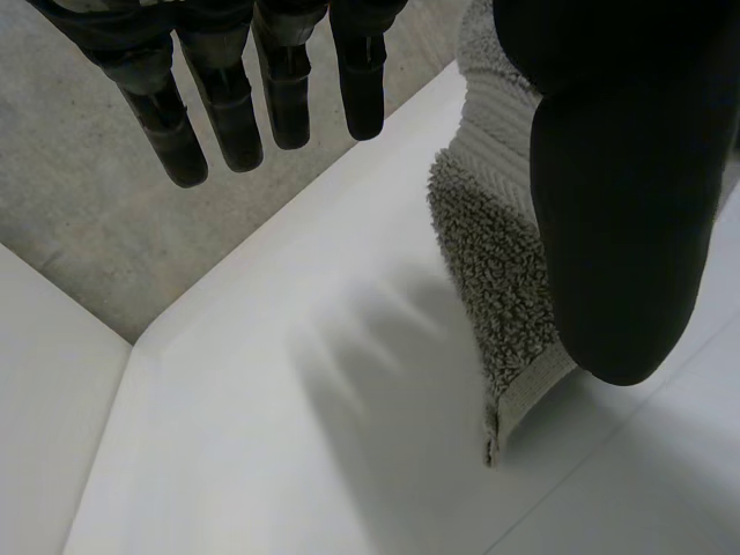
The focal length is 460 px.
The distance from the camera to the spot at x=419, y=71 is 0.63 meters.
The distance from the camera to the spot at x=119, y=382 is 0.50 meters.
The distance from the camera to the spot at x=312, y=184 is 0.61 meters.
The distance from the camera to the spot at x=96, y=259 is 0.56 meters.
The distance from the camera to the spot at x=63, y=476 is 0.34 meters.
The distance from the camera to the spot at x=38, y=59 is 0.49 meters.
